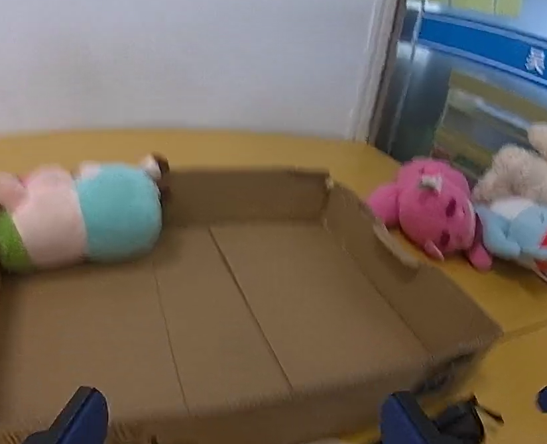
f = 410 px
**From this vantage point, how far off is the surface at x=326, y=301? Round it.**
Roughly 0.45 meters from the viewpoint.

**Estimate the real-world distance between the shallow cardboard box at x=174, y=417 and the beige plush at x=532, y=166. Round it.**
I get 0.71 meters.

**Find which of the shallow cardboard box at x=174, y=417 and the pink plush at x=429, y=212 lies farther from the camera.**
The pink plush lies farther out.

**Say the depth of the beige plush at x=532, y=166. Round it.**
The camera is 0.62 meters from the beige plush at x=532, y=166.

**farther from camera: the surface at x=65, y=65 or the blue plush at x=532, y=232?**
That's the surface at x=65, y=65.

**What depth does the camera see the surface at x=504, y=31 at? Round it.**
I'd say 0.79 meters.

**Determine whether the surface at x=475, y=325 or the surface at x=238, y=219 is closer to the camera.**
It looks like the surface at x=475, y=325 is nearer.

**Please report the distance between the lens and the surface at x=492, y=407. Round it.**
0.35 meters from the camera.

